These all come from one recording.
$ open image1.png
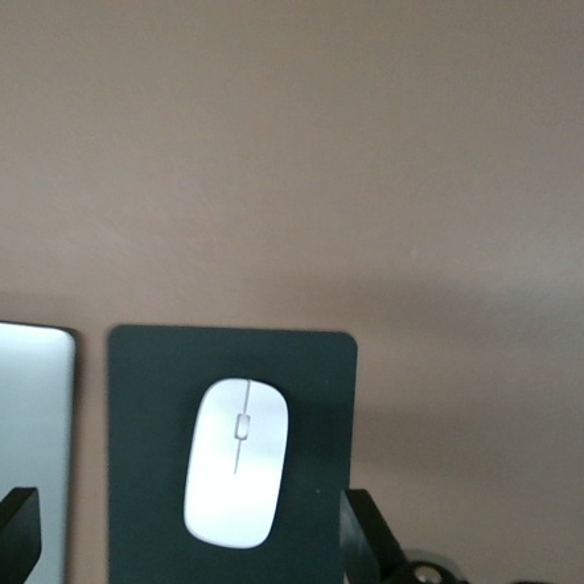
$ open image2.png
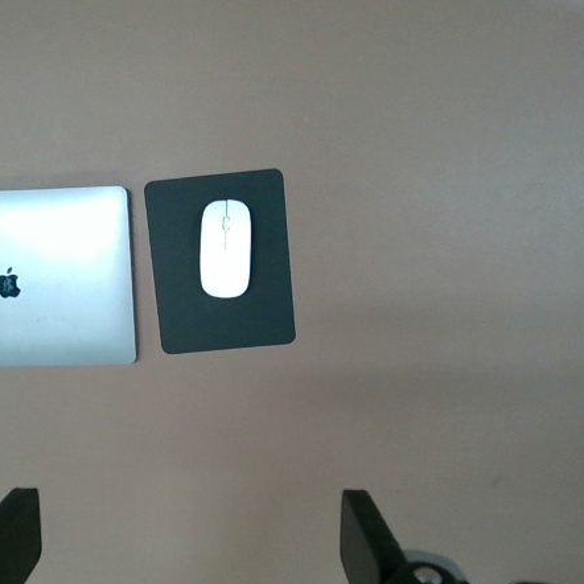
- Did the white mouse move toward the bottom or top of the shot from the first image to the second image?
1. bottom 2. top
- 2
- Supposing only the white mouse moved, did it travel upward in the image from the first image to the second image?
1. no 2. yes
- 2
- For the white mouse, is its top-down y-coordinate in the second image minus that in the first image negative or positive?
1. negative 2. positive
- 1
